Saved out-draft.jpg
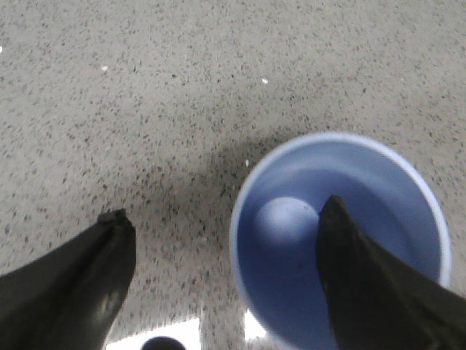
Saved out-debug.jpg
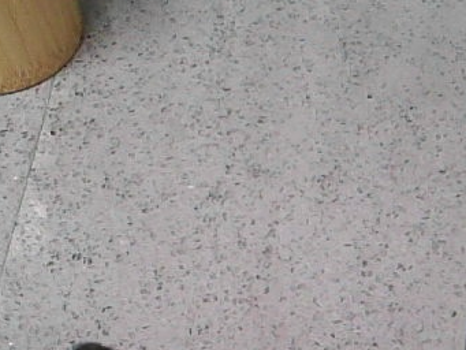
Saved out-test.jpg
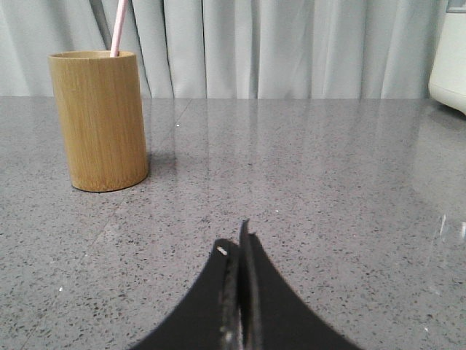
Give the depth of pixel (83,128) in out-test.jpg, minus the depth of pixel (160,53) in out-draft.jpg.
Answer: 80 mm
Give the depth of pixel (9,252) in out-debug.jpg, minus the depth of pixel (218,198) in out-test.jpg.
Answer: -62 mm
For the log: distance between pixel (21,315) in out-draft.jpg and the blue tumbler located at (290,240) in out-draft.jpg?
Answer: around 183 mm
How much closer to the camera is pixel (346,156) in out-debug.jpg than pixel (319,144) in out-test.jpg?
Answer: 186 mm
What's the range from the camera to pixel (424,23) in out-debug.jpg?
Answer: around 355 mm
